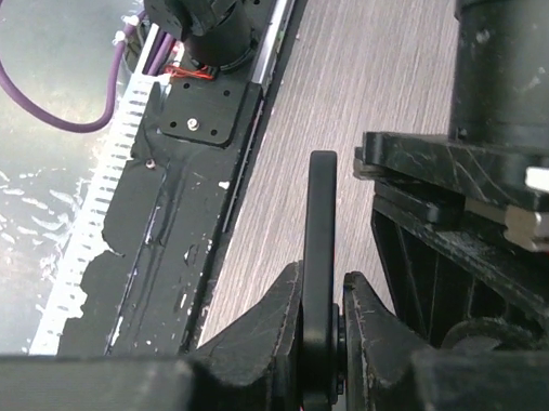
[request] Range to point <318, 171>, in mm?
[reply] 117 mm
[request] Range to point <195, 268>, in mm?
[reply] 414 mm
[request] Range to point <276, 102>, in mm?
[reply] 445 mm
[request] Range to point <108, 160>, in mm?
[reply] 459 mm
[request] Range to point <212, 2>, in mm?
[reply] 349 mm
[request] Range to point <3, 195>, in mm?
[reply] 469 mm
